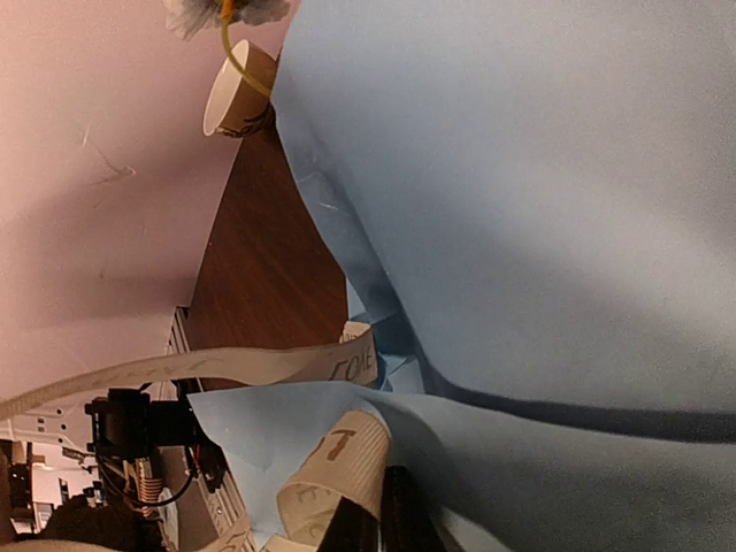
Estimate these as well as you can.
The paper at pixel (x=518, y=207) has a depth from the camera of 5.1 centimetres.
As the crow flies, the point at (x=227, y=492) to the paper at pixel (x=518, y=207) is 47.4 centimetres.
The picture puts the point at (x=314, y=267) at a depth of 30.3 centimetres.
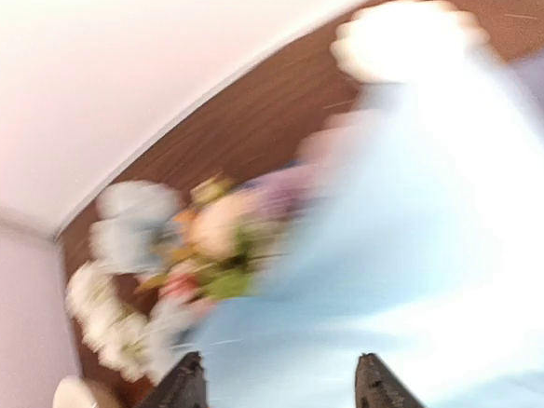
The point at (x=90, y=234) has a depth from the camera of 43.9 centimetres.
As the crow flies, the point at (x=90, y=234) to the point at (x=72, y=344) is 19.6 centimetres.
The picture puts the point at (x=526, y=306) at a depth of 18.5 centimetres.
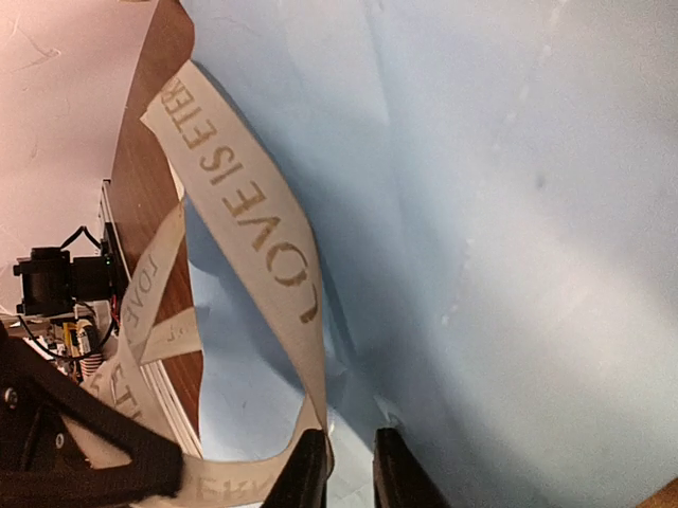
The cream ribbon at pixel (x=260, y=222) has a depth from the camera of 11.3 centimetres.
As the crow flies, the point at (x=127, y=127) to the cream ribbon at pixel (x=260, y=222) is 44.7 centimetres.
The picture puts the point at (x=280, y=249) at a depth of 11.1 centimetres.
